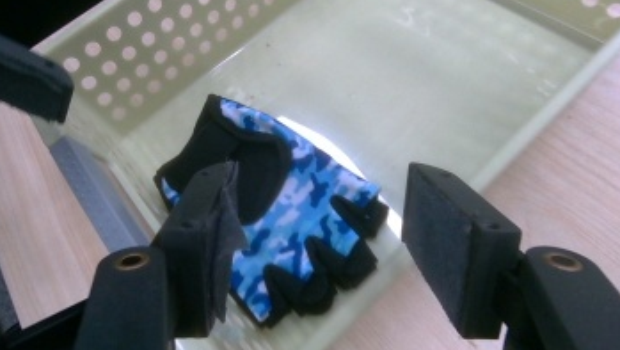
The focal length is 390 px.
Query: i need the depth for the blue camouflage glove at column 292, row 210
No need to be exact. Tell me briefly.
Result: 8 inches or so.
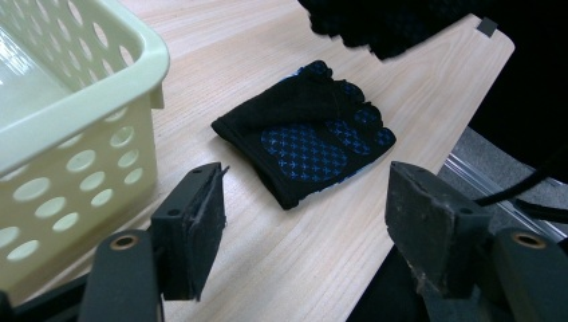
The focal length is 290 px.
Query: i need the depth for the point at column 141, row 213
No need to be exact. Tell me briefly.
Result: 6 inches or so.
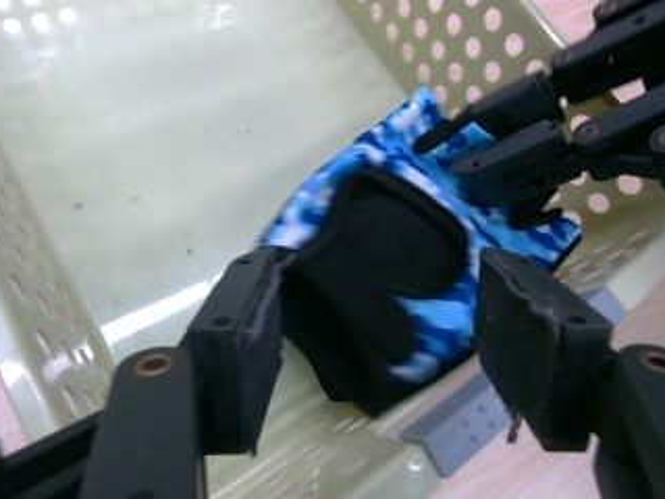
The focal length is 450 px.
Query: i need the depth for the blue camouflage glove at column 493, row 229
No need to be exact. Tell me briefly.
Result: 7 inches or so.
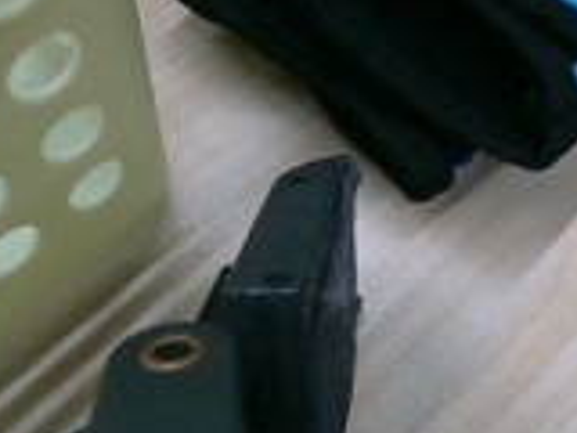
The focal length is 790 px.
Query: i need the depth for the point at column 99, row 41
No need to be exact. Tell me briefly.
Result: 4 inches or so.
